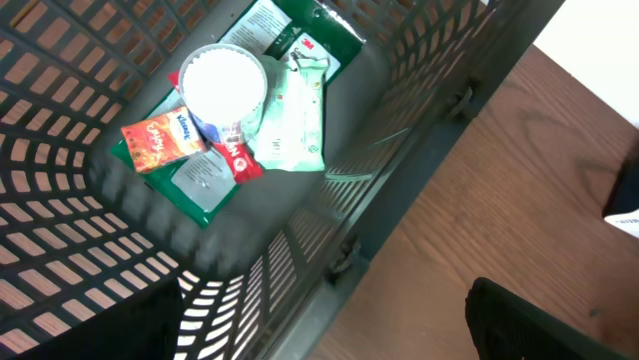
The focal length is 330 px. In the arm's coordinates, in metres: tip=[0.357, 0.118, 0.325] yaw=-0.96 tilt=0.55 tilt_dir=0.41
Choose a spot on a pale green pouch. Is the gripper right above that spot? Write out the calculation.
Pale green pouch: at (287, 145)
Going straight down, the gripper lands at: (294, 237)
Gap right in the image ≈ -0.006 m
Gap up in the image ≈ 0.097 m
Image right, in the arm's axes = (cos(yaw), sin(yaw)) = (cos(-0.96), sin(-0.96)) = (0.574, -0.819)
Image up, in the arm's axes = (-sin(yaw), cos(yaw)) = (0.819, 0.574)
Move = gap right × image right + gap up × image up = -0.006 × (0.574, -0.819) + 0.097 × (0.819, 0.574) = (0.076, 0.061) m
New position = tip + move = (0.357, 0.118) + (0.076, 0.061) = (0.433, 0.179) m
Length of the move = √(0.076² + 0.061²) = 0.097 m
Lined up (within 0.02 m)? 0.097 ≥ 0.02, so no
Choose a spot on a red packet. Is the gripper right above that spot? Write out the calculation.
Red packet: at (247, 170)
Going straight down, the gripper lands at: (294, 237)
Gap right in the image ≈ -0.052 m
Gap up in the image ≈ 0.067 m
Image right, in the arm's axes = (cos(yaw), sin(yaw)) = (cos(-0.96), sin(-0.96)) = (0.574, -0.819)
Image up, in the arm's axes = (-sin(yaw), cos(yaw)) = (0.819, 0.574)
Move = gap right × image right + gap up × image up = -0.052 × (0.574, -0.819) + 0.067 × (0.819, 0.574) = (0.025, 0.081) m
New position = tip + move = (0.357, 0.118) + (0.025, 0.081) = (0.382, 0.199) m
Length of the move = √(0.025² + 0.081²) = 0.085 m
Lined up (within 0.02 m)? 0.085 ≥ 0.02, so no
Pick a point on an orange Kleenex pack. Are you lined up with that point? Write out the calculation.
Orange Kleenex pack: at (163, 139)
Going straight down, the gripper lands at: (294, 237)
Gap right in the image ≈ -0.140 m
Gap up in the image ≈ 0.097 m
Image right, in the arm's axes = (cos(yaw), sin(yaw)) = (cos(-0.96), sin(-0.96)) = (0.574, -0.819)
Image up, in the arm's axes = (-sin(yaw), cos(yaw)) = (0.819, 0.574)
Move = gap right × image right + gap up × image up = -0.140 × (0.574, -0.819) + 0.097 × (0.819, 0.574) = (-0.001, 0.170) m
New position = tip + move = (0.357, 0.118) + (-0.001, 0.170) = (0.356, 0.288) m
Length of the move = √((-0.001)² + 0.170²) = 0.170 m
Lined up (within 0.02 m)? 0.170 ≥ 0.02, so no
